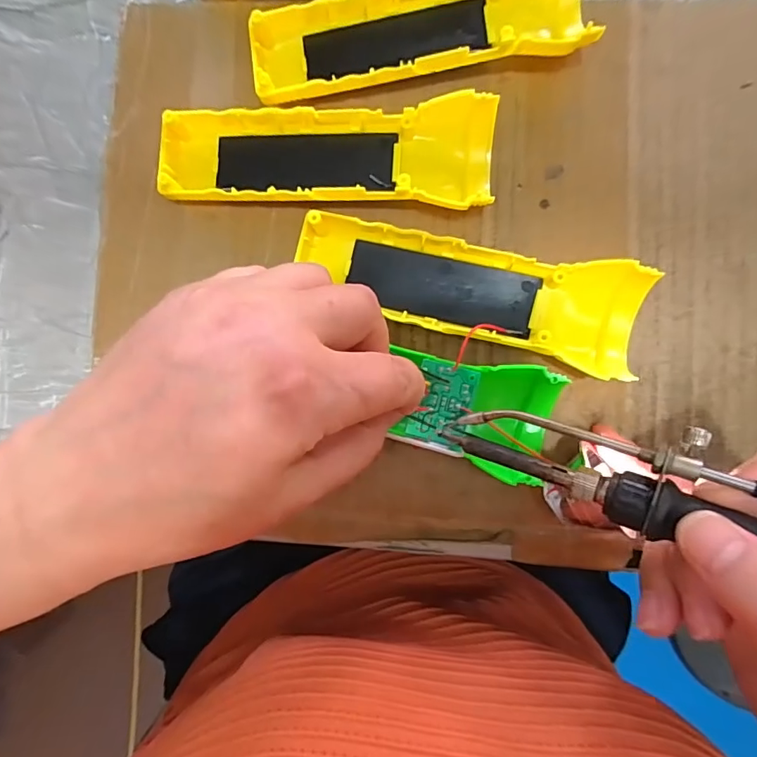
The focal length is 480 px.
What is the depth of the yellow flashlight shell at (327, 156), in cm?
23.9
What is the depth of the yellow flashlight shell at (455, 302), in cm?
23.1
